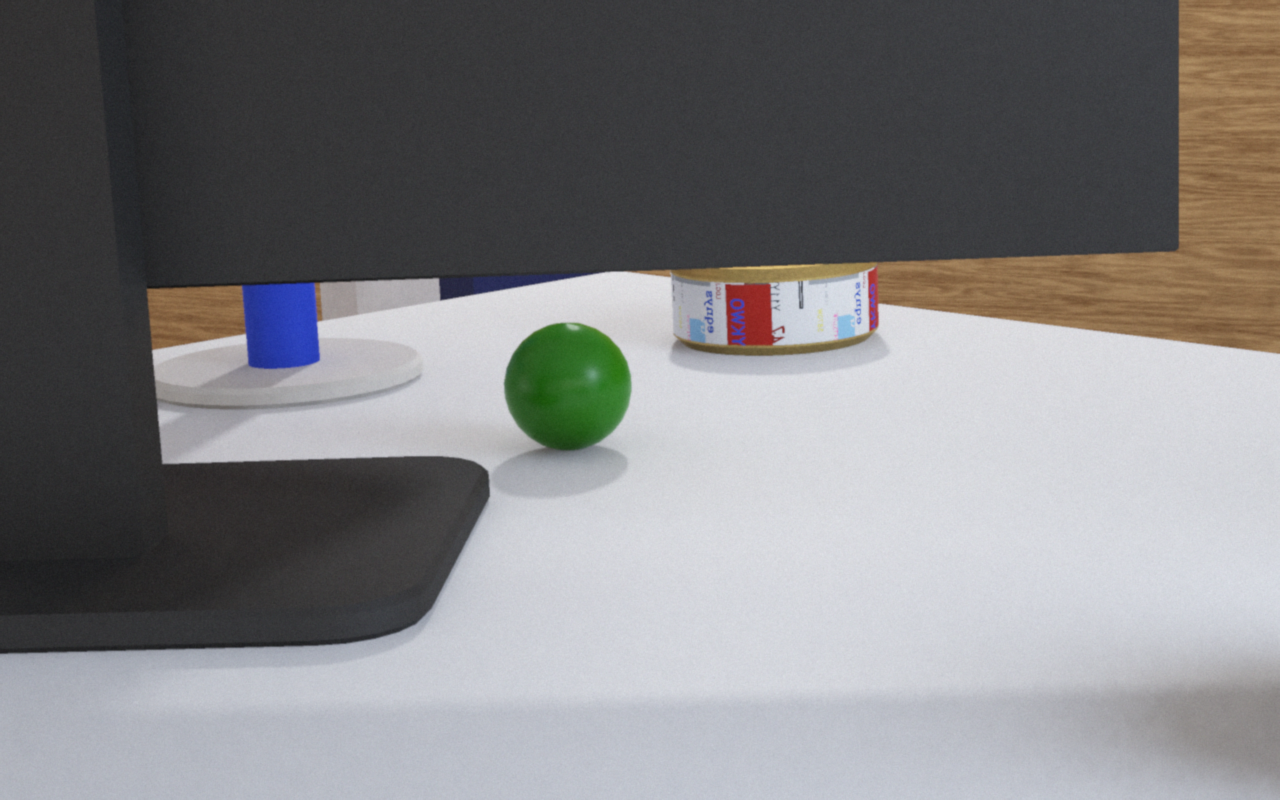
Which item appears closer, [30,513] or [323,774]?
[323,774]

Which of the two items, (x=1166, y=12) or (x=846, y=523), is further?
(x=846, y=523)

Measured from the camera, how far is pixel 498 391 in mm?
895

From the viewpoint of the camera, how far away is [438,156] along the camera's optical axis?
63.9 centimetres

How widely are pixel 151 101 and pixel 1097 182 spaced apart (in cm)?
25.6

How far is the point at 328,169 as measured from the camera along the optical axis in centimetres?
64.2

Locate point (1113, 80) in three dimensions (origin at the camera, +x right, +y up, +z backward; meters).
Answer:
(0.125, 0.084, -0.624)

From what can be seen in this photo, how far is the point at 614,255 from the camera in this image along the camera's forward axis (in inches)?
25.26

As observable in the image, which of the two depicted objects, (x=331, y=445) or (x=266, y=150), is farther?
(x=331, y=445)

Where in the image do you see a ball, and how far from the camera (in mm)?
[567, 386], 766 mm

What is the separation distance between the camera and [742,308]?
93.5cm

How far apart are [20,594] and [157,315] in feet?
13.42

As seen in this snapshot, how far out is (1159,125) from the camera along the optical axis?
2.051ft

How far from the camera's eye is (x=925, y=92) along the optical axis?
627mm

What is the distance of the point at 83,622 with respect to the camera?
58.7 cm

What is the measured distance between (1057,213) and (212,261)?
0.23 meters

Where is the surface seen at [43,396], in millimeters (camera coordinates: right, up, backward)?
(-160, 1, -632)

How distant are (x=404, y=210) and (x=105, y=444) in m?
0.10
